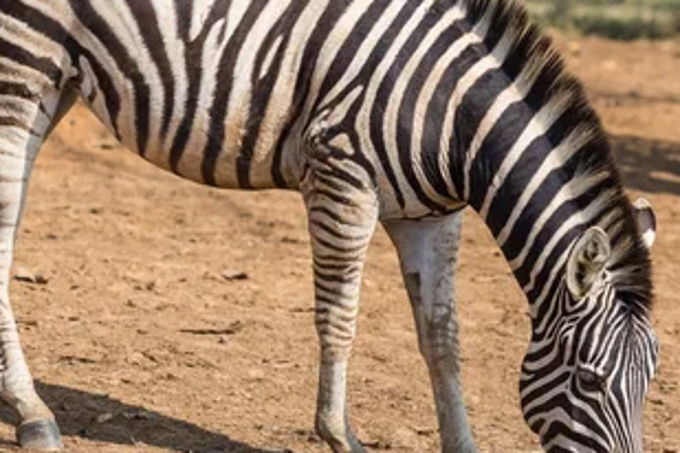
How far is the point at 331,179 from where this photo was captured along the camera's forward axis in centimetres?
552

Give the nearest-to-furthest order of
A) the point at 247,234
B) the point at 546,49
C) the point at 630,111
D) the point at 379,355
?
the point at 546,49 < the point at 379,355 < the point at 247,234 < the point at 630,111

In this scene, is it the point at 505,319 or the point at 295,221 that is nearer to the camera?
the point at 505,319

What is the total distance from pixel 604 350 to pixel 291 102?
127 centimetres

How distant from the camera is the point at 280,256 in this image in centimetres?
870

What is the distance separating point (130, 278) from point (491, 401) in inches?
77.8

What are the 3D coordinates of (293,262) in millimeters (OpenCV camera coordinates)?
(-222, 175, 8603)

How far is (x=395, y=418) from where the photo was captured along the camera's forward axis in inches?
258

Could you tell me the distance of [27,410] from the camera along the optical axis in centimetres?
592

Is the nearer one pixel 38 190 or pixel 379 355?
pixel 379 355

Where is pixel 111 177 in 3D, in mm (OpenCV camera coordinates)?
(-1273, -275, 10029)

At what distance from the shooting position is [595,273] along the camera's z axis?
524cm

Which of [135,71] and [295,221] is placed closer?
[135,71]

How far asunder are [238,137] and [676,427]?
2170mm

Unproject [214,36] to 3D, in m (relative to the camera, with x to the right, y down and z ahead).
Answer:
(-0.40, -0.60, 5.70)

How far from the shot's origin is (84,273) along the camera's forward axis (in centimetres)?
807

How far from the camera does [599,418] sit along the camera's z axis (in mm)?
5271

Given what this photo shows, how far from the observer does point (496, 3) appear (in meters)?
5.59

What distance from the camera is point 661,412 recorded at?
6.89 m

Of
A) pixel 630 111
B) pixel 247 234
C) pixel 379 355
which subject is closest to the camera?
pixel 379 355

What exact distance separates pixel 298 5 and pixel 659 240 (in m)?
4.24

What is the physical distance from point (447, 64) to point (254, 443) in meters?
1.54

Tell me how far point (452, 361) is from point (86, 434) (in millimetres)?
1278
